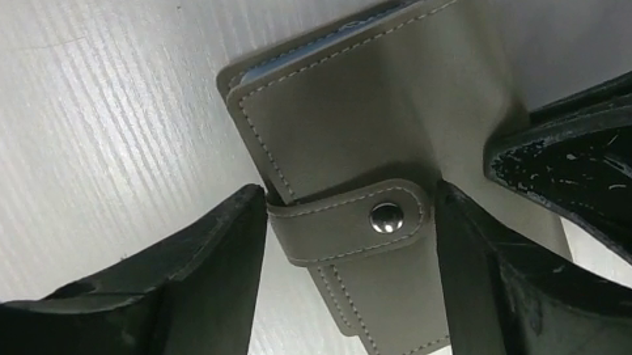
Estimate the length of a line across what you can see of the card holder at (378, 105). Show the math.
Actual size ≈ 6.7 cm
Edges: (273, 229), (483, 148)
Size in the image = √((483 − 273)² + (229 − 148)²) = 225 px
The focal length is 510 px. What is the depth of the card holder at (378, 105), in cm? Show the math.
Distance from the camera = focal length × actual size ÷ size in the image = 510 × 6.7 ÷ 225 = 15.2 cm
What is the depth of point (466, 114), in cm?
14.2
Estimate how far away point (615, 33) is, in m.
0.151
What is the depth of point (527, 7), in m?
0.148
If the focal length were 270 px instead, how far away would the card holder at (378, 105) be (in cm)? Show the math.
Distance from the camera = focal length × actual size ÷ size in the image = 270 × 6.7 ÷ 225 = 8.0 cm
